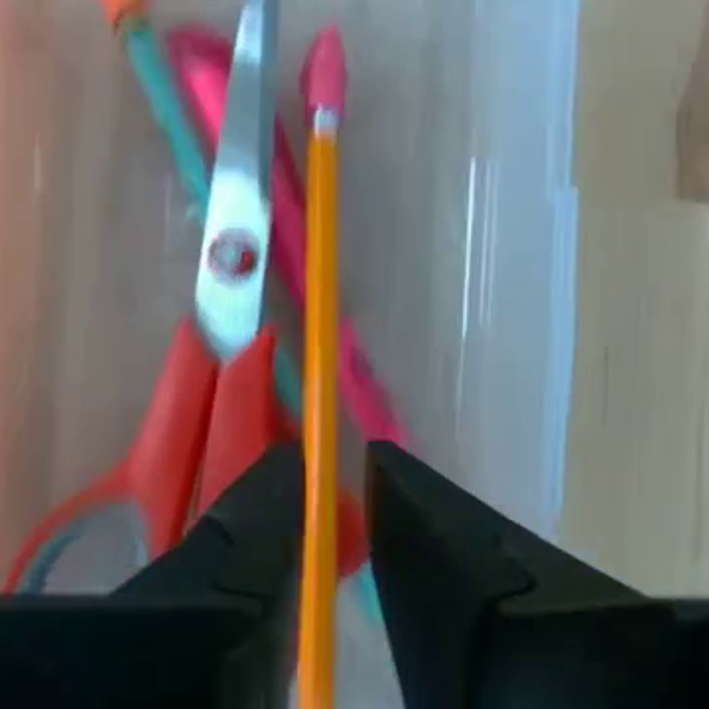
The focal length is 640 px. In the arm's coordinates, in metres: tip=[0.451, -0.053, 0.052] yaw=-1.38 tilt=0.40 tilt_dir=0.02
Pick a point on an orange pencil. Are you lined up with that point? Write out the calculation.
Orange pencil: pixel (320, 375)
Going straight down, the gripper lands at: (309, 442)
Error right in the image ≈ -0.003 m
Error up in the image ≈ 0.017 m
Image right, in the arm's axes = (cos(yaw), sin(yaw)) = (cos(-1.38), sin(-1.38)) = (0.190, -0.982)
Image up, in the arm's axes = (-sin(yaw), cos(yaw)) = (0.982, 0.190)
Move = error right × image right + error up × image up = -0.003 × (0.190, -0.982) + 0.017 × (0.982, 0.190) = (0.016, 0.006) m
New position = tip + move = (0.451, -0.053) + (0.016, 0.006) = (0.467, -0.047) m
Distance to move = √(0.016² + 0.006²) = 0.017 m
Lined up (within 0.02 m)? 0.017 < 0.02, so yes
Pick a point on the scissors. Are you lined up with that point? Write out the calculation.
Scissors: pixel (213, 355)
Going straight down, the gripper lands at: (309, 442)
Error right in the image ≈ -0.024 m
Error up in the image ≈ 0.022 m
Image right, in the arm's axes = (cos(yaw), sin(yaw)) = (cos(-1.38), sin(-1.38)) = (0.190, -0.982)
Image up, in the arm's axes = (-sin(yaw), cos(yaw)) = (0.982, 0.190)
Move = error right × image right + error up × image up = -0.024 × (0.190, -0.982) + 0.022 × (0.982, 0.190) = (0.017, 0.028) m
New position = tip + move = (0.451, -0.053) + (0.017, 0.028) = (0.468, -0.025) m
Distance to move = √(0.017² + 0.028²) = 0.033 m
Lined up (within 0.02 m)? 0.033 ≥ 0.02, so no
